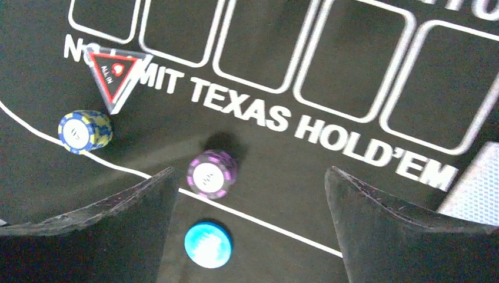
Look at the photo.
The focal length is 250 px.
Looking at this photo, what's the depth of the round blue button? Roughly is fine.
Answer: Approximately 264 mm
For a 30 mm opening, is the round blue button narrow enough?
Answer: No
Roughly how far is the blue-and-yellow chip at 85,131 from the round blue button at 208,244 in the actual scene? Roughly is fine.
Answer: Approximately 164 mm
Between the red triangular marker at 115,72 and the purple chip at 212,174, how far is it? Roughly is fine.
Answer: Approximately 138 mm
